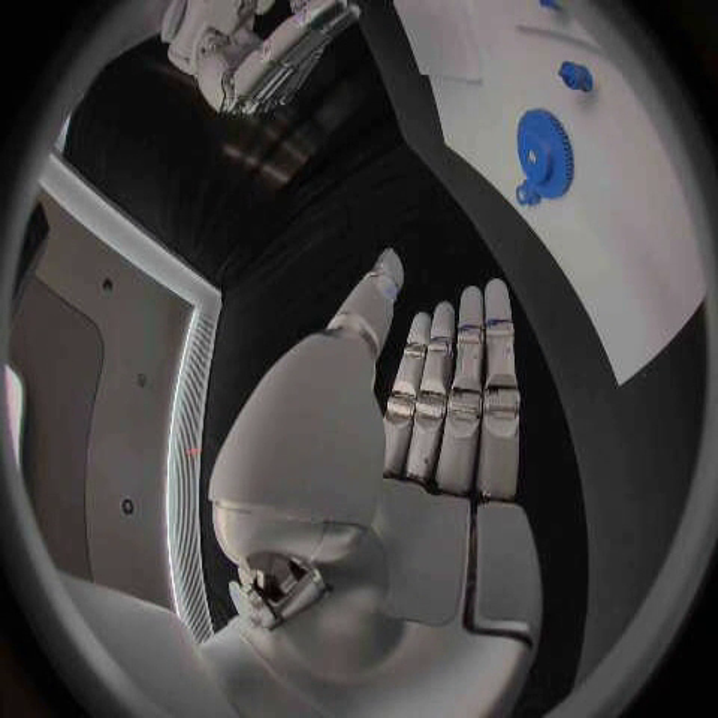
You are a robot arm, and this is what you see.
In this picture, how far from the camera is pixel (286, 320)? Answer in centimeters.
About 95.4 cm

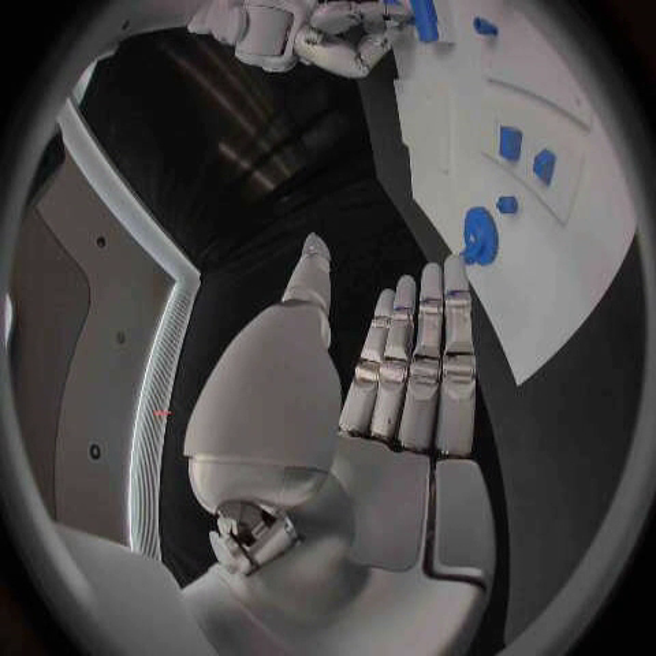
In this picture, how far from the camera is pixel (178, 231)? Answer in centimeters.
About 126.4 cm

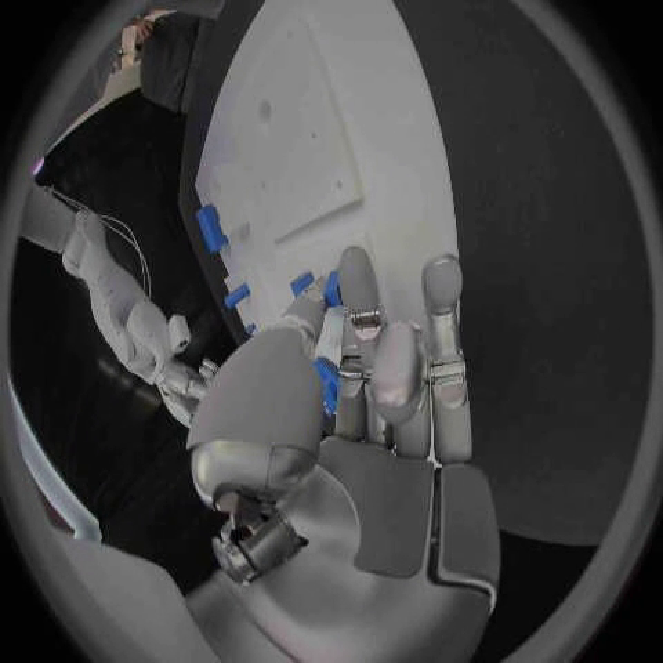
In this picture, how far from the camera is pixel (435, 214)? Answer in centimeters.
About 8.0 cm

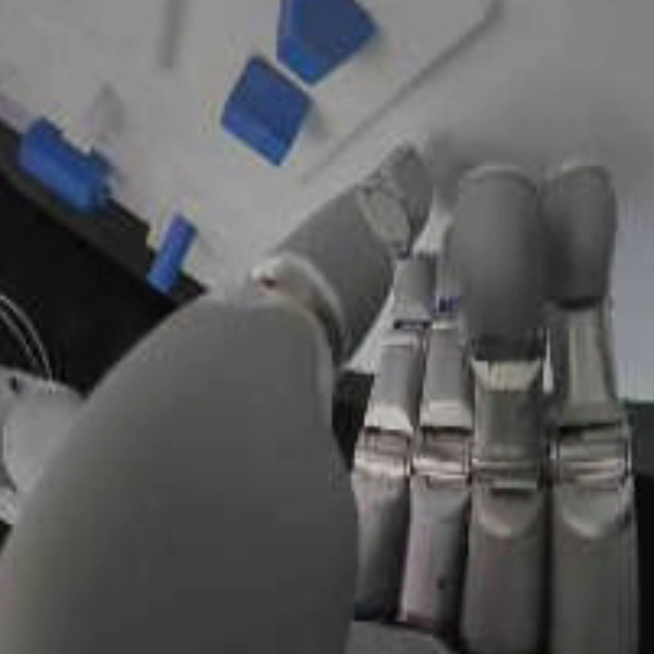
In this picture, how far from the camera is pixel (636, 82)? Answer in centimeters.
About 7.3 cm

